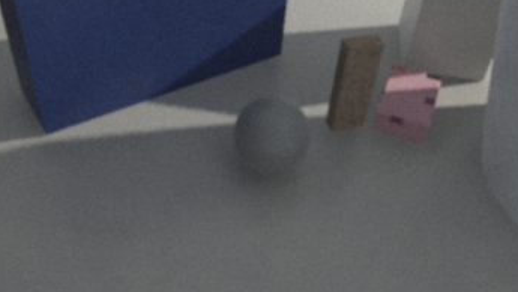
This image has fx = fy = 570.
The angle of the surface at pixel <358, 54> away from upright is 1°.
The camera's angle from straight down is 47°.
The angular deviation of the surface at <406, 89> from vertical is 90°.
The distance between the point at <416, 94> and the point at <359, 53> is 7 cm.
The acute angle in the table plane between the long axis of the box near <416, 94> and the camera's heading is 17°.
